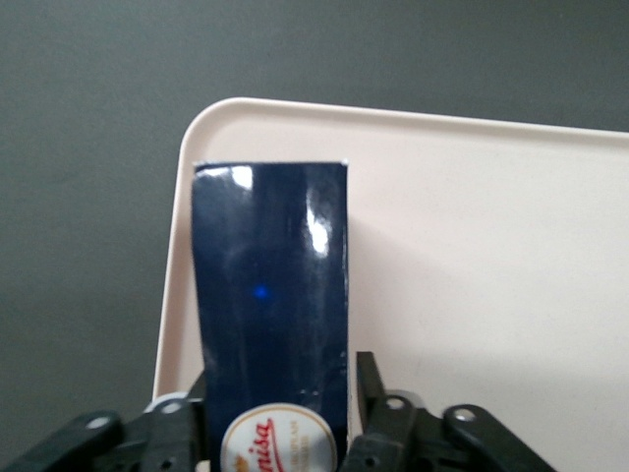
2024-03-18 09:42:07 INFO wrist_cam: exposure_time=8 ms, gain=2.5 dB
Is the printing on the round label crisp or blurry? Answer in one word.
Blurry
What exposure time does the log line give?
8 ms
depth from camera for the spot at pixel <383, 453>
Measure in cm. No need to be exact. Don't use digits.
Eight centimetres
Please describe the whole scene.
A glossy dark blue box with a round white label is between two black gripper fingers at the bottom of the view. Behind it is a pale, cream-coloured tray with rounded corners and a raised rim. The tray lies on a plain dark grey surface.
How far off is the tray at pixel <472, 247> from whoever took this picture in cm? No need to be exact. Don't use digits.
Twenty-one centimetres
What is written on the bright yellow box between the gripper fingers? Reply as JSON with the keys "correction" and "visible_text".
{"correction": "The box is dark blue, not yellow", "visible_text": "Red letters that look like 'nisa', on a white round label; the rest is cut off or unclear"}
Report the depth value at the spot at pixel <269, 84>. Measure in cm. No need to be exact. Don't use digits.
Twenty-two centimetres
Would you say the point at pixel <270, 285> lies more than 20 centimetres from where the camera is?
Nope
